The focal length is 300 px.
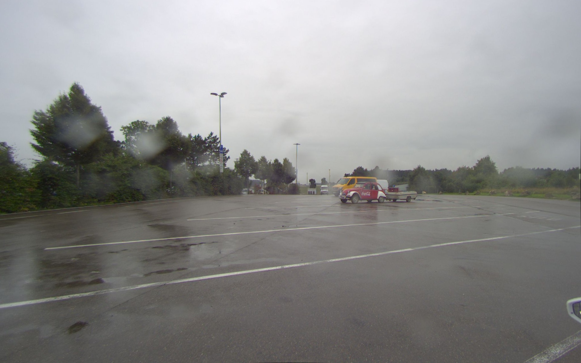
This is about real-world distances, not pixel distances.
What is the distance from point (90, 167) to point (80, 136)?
1994mm

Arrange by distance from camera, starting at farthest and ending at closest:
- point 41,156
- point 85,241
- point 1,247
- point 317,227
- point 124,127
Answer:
point 124,127
point 85,241
point 41,156
point 1,247
point 317,227

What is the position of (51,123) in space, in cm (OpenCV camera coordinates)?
(-1257, -301, 1552)

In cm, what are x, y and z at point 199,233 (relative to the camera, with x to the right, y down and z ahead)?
(-254, 131, 810)

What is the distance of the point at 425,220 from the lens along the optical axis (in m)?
11.7

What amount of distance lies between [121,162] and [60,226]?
17.1ft

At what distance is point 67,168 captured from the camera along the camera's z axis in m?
16.5

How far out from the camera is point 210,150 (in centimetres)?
5921

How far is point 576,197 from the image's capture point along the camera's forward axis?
24.3 m

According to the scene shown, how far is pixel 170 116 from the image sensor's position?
78.9ft

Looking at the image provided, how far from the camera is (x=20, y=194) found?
13.5 metres

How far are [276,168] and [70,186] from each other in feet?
114

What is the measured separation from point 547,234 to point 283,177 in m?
46.3

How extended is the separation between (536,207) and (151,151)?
2636cm

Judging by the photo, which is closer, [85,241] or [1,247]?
[1,247]

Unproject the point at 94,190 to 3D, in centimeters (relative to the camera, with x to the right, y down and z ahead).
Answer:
(-1217, 37, 1833)

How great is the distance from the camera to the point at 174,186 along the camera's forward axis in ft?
78.8

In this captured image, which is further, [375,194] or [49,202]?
[375,194]

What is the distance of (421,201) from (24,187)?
23370 millimetres

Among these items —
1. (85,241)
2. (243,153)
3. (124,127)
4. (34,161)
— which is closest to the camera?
(34,161)

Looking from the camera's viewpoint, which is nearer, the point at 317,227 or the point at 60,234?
the point at 317,227

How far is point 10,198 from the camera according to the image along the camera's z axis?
13.1 meters

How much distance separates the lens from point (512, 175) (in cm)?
6681
